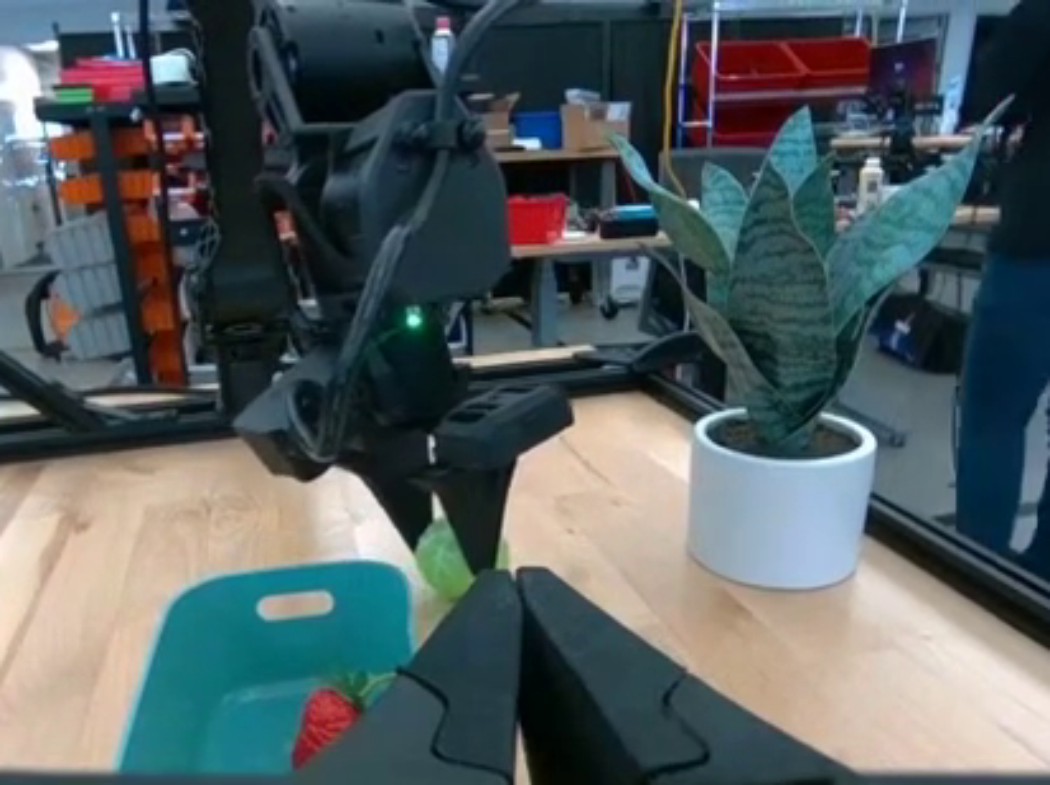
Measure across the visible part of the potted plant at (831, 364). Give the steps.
True size ≈ 23.2 cm
Opposite edges: (795, 116), (859, 548)
Apparent size = sqrt((859 - 795)^2 + (548 - 116)^2) = 437 px
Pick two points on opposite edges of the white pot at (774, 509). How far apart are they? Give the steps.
True size ≈ 9.2 cm
Opposite edges: (689, 495), (869, 505)
Apparent size = sqrt((869 - 689)^2 + (505 - 495)^2) = 180 px
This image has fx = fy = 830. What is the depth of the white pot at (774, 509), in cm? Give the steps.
Distance from the camera = focal length * true size / apparent size = 830 * 9.2 / 180 = 42.4 cm
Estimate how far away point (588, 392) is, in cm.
76.7
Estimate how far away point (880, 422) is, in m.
2.891
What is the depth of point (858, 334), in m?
0.408
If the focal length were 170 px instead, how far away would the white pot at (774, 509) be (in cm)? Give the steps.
Distance from the camera = focal length * true size / apparent size = 170 * 9.2 / 180 = 8.7 cm
